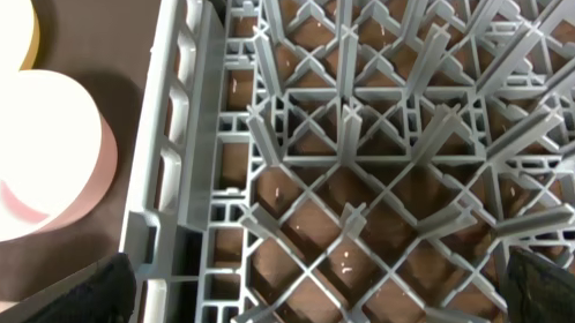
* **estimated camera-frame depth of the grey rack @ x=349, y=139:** 22 centimetres
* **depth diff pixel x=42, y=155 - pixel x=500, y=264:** 6 centimetres
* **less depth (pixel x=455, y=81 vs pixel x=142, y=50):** Pixel x=455, y=81
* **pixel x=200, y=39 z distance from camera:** 26 centimetres
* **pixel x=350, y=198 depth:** 28 centimetres
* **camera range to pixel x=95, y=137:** 26 centimetres
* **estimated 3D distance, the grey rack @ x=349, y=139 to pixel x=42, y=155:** 24 centimetres
